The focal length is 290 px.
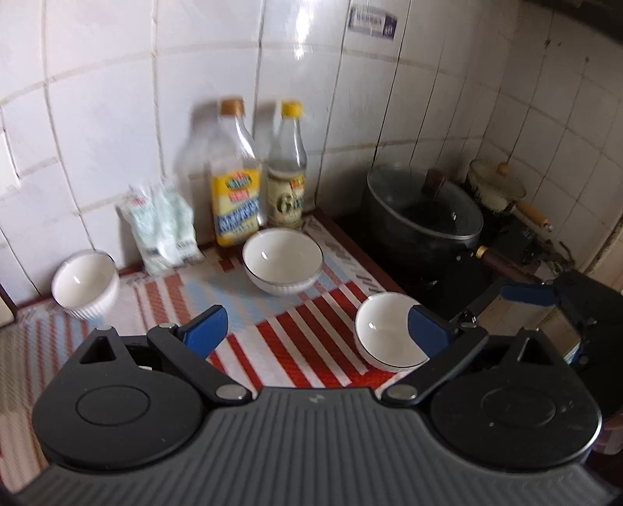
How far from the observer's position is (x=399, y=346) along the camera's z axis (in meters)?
0.38

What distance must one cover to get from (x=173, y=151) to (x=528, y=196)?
1.09m

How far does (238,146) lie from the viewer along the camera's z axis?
0.39 metres

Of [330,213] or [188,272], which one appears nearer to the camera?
[188,272]

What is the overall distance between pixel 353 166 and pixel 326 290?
303 millimetres

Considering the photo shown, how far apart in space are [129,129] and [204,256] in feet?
0.82

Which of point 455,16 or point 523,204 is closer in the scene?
point 455,16

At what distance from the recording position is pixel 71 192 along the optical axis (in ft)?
1.01

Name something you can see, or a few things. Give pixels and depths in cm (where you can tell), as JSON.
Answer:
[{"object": "white bag", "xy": [161, 226], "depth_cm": 40.8}, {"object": "glass lid", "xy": [424, 206]}, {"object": "small pan", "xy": [496, 187], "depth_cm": 71.0}, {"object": "striped cloth", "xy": [295, 334], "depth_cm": 40.0}, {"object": "bottles", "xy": [286, 194], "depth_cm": 47.4}]

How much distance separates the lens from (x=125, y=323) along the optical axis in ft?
1.17

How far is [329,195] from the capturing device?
25.51 inches

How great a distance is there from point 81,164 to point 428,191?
0.59 metres

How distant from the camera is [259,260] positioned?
1.472 feet

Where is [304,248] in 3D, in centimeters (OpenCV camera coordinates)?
(-1.5, 1.3, 46.7)

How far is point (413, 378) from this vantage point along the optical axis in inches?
2.54

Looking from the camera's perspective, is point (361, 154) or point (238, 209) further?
point (361, 154)

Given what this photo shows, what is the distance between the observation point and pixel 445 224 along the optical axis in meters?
0.47

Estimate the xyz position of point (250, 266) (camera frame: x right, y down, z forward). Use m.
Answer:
(-0.094, 0.039, 0.424)
